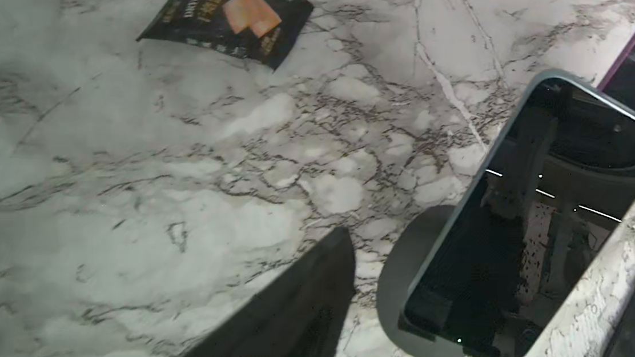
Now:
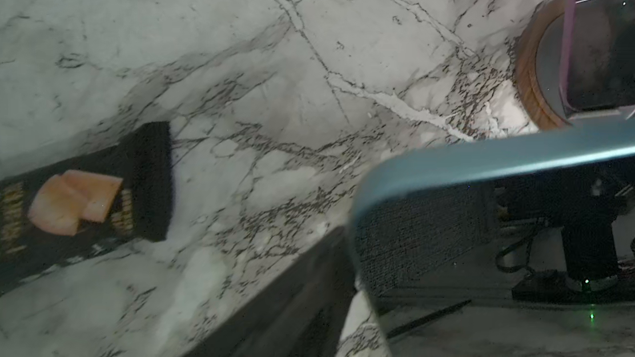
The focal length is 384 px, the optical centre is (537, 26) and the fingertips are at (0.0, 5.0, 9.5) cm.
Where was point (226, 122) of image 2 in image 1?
[344, 30]
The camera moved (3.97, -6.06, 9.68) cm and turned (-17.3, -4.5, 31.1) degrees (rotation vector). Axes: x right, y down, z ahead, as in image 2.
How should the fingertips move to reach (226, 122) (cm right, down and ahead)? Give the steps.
Same point in image 1: (344, 30)
Lens distortion: small
Corrected for the turn = (344, 30) rotated by (17.3, 4.5, -31.1) degrees = (377, 9)
Parallax in x = 377 - 226 = 151 px
Pixels from centre = 377 - 537 = -160 px
Depth = (focal length · move right - pixels from centre · move ahead) / parallax = (384 · 3.97 - (-160) · 9.68) / 151 = (1524.48 - (-1548.8)) / 151 = 3073.28 / 151 = 20.4 cm
Right of the camera ≈ -16.7 cm
Down from the camera ≈ 4.8 cm
Offset = (right, down, depth) - fingertips = (-16.7, 4.8, 20.4) - (0.0, 5.0, 9.5) = (-16.7, -0.2, 10.9) cm
Between the fingers? no
